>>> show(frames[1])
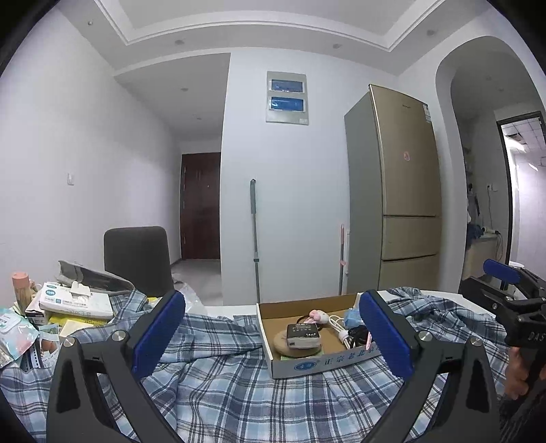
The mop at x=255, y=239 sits 1.44 m from the camera.
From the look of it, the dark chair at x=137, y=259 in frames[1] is 0.86 m from the camera.
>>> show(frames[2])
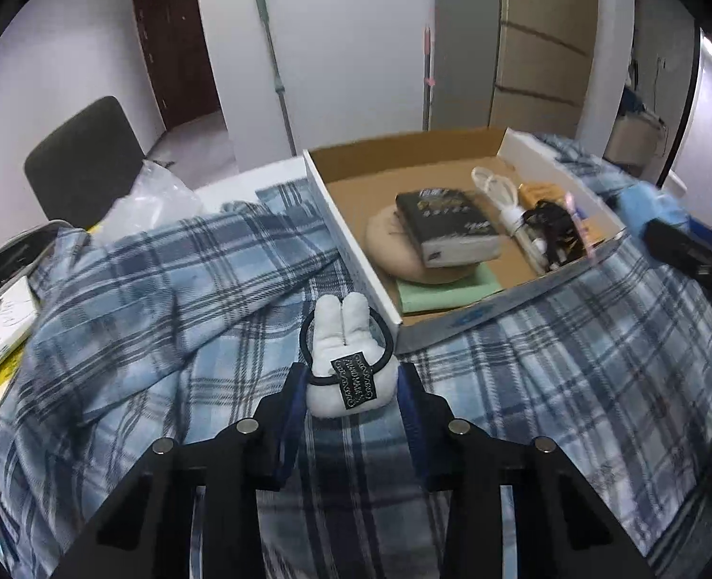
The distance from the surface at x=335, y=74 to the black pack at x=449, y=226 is 1.20 m.
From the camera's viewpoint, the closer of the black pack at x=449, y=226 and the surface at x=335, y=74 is the black pack at x=449, y=226.
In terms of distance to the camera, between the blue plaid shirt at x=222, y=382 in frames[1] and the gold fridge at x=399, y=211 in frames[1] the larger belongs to the gold fridge.
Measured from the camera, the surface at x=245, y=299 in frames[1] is 1.48 m away.
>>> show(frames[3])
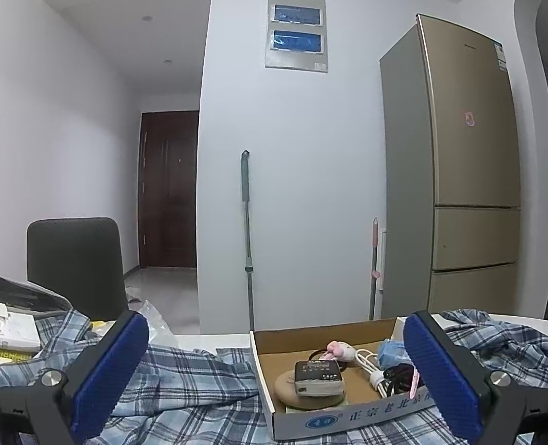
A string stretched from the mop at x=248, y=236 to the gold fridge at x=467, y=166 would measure 1.02 m.
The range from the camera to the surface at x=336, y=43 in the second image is 0.87 m.
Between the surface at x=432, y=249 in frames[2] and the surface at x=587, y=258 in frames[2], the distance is 0.13 m.
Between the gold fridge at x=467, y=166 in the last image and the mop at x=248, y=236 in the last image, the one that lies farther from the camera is the mop.
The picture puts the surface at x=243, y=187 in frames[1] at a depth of 1.43 m.
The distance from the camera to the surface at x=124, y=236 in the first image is 0.81 m.
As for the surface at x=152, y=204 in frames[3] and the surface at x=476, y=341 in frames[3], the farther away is the surface at x=152, y=204 in frames[3].
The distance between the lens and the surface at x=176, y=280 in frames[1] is 2.78 m.
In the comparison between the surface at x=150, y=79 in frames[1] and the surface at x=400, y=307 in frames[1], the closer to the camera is the surface at x=400, y=307 in frames[1].
